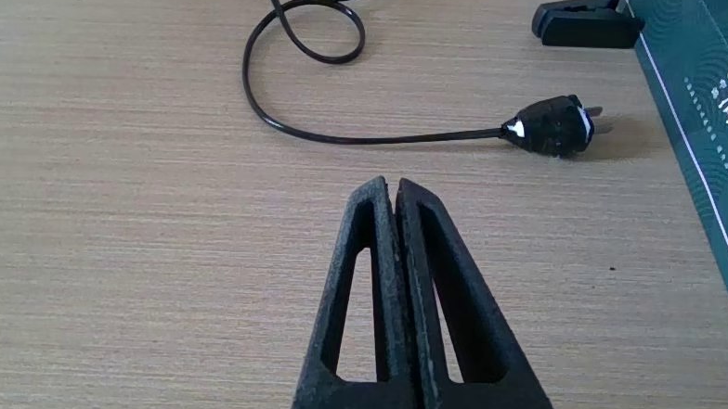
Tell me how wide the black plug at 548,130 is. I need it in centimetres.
3.4 cm
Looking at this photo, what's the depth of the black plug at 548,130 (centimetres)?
33.8 cm
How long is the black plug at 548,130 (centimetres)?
4.9 cm
